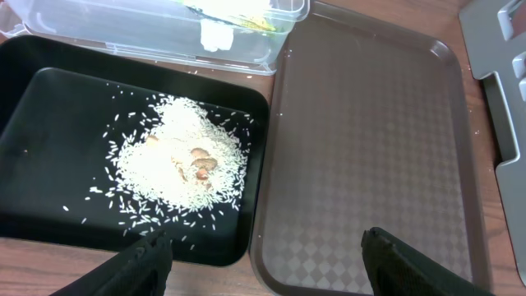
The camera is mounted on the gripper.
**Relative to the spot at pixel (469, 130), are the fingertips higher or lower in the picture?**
The fingertips are lower in the picture.

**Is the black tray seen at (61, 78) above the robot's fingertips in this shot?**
Yes.

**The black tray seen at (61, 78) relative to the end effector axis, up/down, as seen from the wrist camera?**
Go 1.3cm up.

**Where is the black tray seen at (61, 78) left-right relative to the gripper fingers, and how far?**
Just about 22.8cm to the left.

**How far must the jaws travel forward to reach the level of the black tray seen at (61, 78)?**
Estimated 22.8cm.

